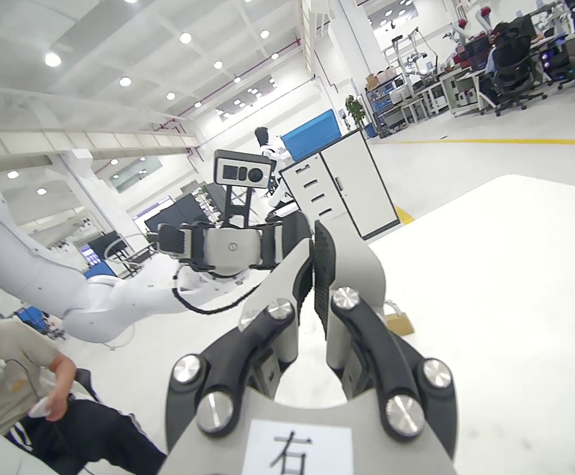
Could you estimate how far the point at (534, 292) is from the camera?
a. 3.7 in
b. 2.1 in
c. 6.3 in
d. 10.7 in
d

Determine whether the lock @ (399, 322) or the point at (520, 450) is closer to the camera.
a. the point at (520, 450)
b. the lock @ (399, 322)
a

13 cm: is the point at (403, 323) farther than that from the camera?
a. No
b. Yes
b

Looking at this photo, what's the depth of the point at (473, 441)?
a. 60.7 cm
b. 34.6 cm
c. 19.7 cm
c

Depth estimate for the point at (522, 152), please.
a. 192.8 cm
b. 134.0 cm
a

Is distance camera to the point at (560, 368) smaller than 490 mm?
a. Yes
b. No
a

